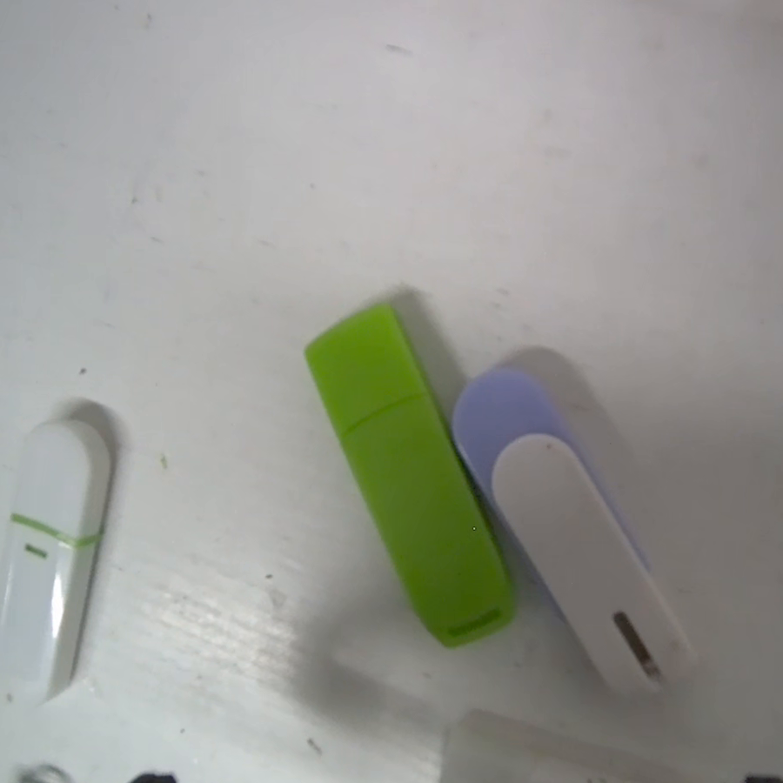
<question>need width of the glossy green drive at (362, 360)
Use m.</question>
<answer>Maybe 0.018 m.</answer>
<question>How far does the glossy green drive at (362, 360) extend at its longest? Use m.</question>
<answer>I'd guess 0.057 m.</answer>
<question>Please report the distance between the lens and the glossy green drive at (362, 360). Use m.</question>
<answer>It's about 0.101 m away.</answer>
